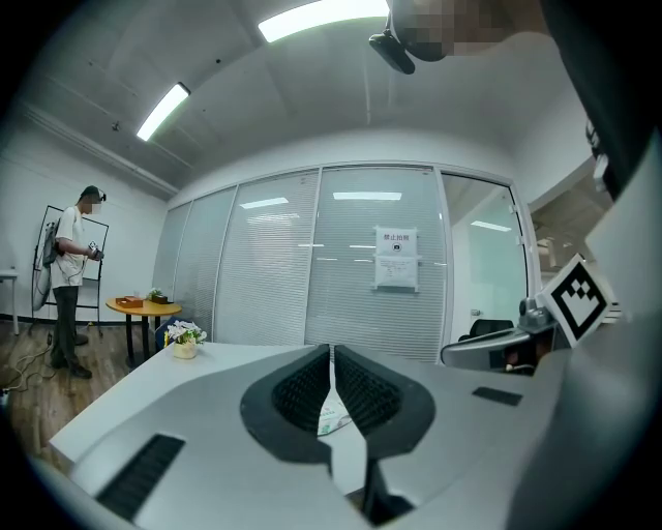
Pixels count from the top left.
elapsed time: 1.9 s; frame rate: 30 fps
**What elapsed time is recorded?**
The recorded elapsed time is 1.9 s.

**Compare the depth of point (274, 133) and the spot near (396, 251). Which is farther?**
point (274, 133)

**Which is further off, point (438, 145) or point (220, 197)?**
point (220, 197)

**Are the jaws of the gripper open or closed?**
Nearly closed, with a narrow gap.

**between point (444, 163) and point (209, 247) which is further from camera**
point (209, 247)

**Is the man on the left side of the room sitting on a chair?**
No, the man on the left is standing.

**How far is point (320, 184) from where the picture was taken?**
about 144 cm

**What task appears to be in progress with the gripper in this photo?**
The gripper appears to be handling or approaching a small item at a white table.

